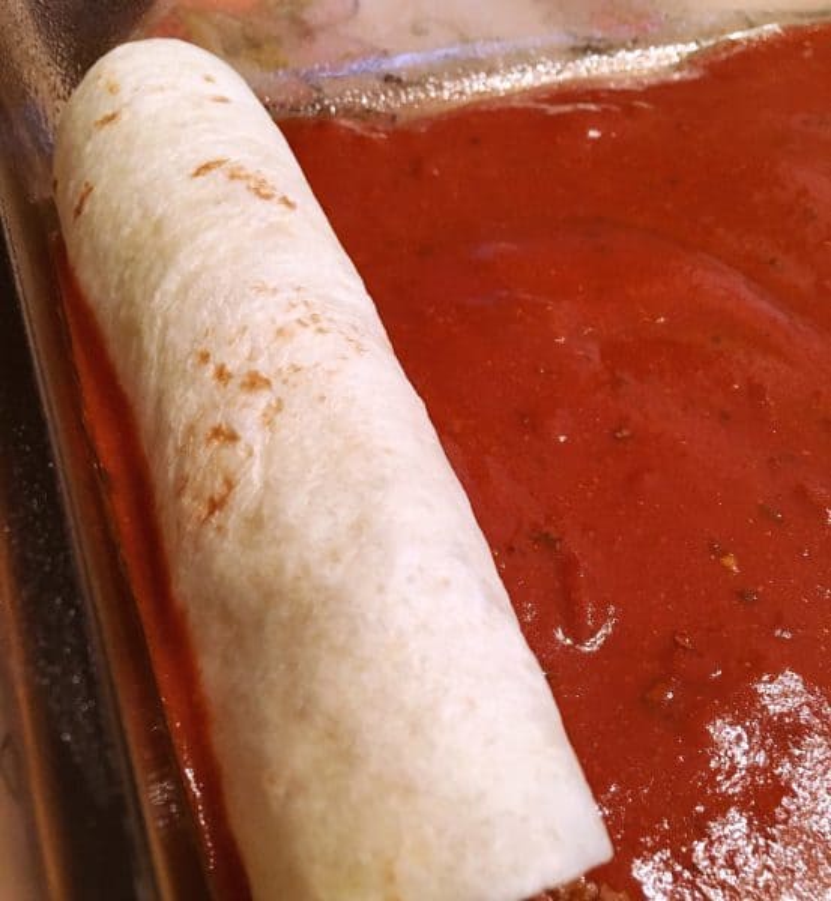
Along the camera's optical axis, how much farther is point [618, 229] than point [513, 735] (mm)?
123
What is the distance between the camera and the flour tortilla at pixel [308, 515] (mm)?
241
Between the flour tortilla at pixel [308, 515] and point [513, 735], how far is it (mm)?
47
